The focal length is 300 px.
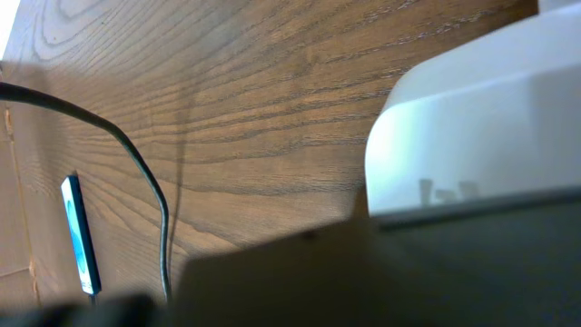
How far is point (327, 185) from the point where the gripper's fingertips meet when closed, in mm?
36

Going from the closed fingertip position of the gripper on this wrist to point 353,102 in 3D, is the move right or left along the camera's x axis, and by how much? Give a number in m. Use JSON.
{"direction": "right", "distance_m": 0.023}

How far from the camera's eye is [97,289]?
1.260 feet

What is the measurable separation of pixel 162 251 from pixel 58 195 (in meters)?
0.39

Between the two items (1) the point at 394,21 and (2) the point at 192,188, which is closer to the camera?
(1) the point at 394,21

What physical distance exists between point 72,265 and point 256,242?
518 millimetres

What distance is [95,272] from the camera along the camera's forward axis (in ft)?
1.25

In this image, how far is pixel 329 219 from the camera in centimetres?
11.7

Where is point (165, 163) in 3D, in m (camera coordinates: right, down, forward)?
(-0.085, 0.001, 0.205)

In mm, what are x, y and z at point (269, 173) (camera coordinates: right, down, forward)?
(-8, 6, 137)

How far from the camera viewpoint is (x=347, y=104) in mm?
104

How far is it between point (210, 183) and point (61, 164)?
1.320 ft

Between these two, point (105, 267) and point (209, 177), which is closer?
point (209, 177)

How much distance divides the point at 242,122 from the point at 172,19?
0.08 metres

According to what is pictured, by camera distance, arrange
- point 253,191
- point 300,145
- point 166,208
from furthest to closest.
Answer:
point 166,208, point 253,191, point 300,145

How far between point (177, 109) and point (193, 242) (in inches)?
3.45

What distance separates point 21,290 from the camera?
864 mm

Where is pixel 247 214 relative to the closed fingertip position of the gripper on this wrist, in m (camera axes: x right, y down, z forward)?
(-0.020, -0.008, 0.057)

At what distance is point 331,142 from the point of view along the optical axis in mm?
111

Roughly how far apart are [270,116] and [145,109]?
0.13 meters

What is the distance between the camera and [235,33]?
0.14 metres

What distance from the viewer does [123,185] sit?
269 millimetres

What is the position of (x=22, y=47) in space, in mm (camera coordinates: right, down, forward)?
(-459, -198, 507)

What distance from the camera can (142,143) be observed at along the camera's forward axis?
22.8 cm

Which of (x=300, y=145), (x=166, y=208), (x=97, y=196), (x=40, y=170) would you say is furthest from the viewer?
(x=40, y=170)

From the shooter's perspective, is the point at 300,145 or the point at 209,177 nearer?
the point at 300,145

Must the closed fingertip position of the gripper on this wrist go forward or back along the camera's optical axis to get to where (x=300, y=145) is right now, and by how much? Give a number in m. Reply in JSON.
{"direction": "forward", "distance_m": 0.027}
